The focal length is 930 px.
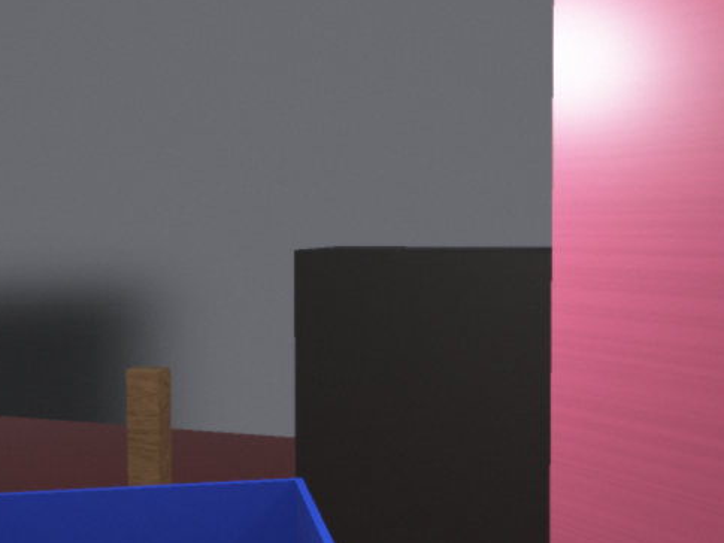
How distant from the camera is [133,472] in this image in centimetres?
264.6

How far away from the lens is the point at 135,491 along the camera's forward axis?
891mm

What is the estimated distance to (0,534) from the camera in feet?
2.851

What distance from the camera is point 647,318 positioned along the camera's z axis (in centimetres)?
34.0

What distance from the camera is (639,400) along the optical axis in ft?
1.127

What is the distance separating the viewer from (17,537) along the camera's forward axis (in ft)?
2.861

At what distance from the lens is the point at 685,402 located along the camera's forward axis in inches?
12.91

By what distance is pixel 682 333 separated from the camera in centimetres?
32.8

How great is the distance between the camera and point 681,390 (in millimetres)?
329
